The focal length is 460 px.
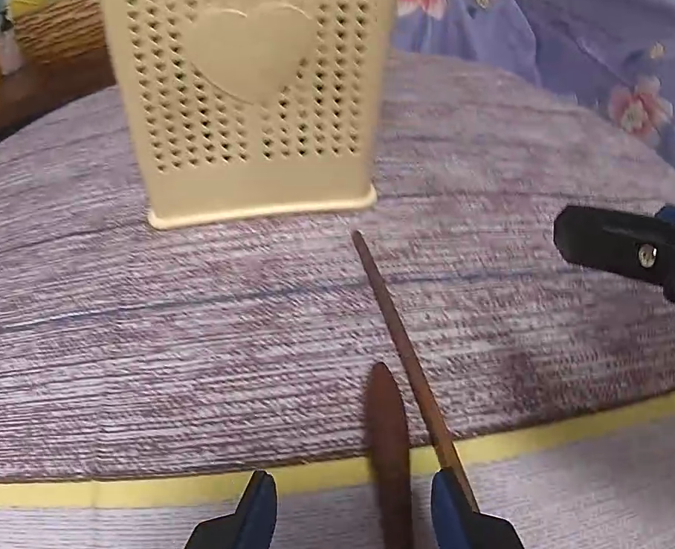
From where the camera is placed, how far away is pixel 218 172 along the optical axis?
23.4 centimetres

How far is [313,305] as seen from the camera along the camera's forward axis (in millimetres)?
202

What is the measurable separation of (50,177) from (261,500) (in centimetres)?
33.2

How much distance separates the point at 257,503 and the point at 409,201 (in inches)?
8.22

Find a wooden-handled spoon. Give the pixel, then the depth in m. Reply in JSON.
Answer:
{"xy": [396, 535], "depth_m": 0.123}

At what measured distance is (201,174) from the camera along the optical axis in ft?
0.764

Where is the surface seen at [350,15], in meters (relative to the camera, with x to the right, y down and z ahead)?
(0.005, -0.119, 0.185)

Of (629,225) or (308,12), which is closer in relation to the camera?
(629,225)

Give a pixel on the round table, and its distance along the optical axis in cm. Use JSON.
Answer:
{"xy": [56, 341], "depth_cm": 18.4}

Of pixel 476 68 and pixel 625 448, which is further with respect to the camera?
pixel 476 68

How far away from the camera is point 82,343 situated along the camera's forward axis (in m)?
0.184

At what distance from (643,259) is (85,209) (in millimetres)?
300

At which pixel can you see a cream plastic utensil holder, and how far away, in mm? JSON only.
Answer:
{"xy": [250, 66], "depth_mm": 195}

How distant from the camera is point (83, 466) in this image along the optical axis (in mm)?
139

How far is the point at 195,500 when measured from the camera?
132 millimetres

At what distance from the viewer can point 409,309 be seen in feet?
0.659

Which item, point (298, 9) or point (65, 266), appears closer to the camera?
point (298, 9)

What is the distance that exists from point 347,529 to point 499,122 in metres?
0.365

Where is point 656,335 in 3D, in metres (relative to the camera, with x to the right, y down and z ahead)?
(0.164, 0.023, 0.193)

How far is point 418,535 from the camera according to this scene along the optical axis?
124mm

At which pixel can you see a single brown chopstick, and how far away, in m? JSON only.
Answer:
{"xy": [406, 364], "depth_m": 0.175}
